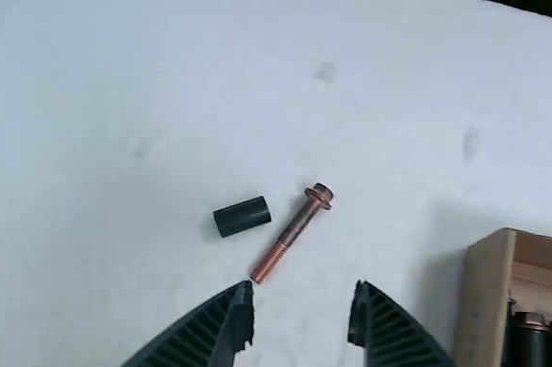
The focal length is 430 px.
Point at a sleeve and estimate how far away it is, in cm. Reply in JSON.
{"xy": [239, 217], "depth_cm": 26.6}
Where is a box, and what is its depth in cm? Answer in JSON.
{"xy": [488, 296], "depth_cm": 22.8}
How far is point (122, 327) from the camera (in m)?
0.264
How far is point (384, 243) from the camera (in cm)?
27.3
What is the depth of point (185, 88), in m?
0.307
